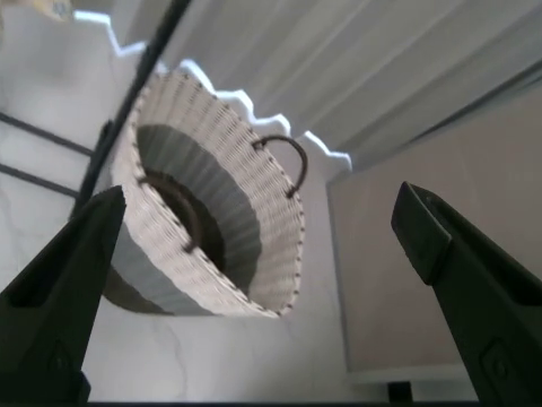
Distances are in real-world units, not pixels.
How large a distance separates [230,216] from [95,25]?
825mm

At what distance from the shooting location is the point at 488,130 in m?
1.24

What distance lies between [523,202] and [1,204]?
1.38 metres

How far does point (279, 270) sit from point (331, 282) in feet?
2.28

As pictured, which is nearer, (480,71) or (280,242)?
(280,242)

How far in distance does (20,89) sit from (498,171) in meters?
1.41

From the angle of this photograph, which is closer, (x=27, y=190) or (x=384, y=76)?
(x=27, y=190)

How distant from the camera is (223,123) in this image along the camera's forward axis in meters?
0.81

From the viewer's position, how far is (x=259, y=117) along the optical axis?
1.55 meters

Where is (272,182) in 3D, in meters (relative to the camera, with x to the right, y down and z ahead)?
(0.000, -0.048, 0.826)

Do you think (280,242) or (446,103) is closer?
(280,242)

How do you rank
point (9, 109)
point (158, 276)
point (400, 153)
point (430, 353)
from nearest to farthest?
point (158, 276)
point (9, 109)
point (430, 353)
point (400, 153)

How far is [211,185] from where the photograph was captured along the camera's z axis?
93.3 centimetres

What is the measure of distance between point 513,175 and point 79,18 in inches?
56.57

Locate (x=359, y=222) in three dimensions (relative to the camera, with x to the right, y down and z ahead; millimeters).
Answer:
(335, 71, 1453)

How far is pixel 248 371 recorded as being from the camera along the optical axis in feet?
3.41

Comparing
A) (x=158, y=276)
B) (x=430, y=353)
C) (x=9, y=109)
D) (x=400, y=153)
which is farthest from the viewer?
(x=400, y=153)

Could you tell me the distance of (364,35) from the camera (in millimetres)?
1244

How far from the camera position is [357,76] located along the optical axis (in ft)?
4.55

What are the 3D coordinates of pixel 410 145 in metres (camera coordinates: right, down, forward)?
(0.508, -0.216, 1.405)

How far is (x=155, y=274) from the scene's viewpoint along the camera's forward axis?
2.230 ft

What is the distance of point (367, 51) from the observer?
4.245 ft

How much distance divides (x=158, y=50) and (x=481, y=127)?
1088mm
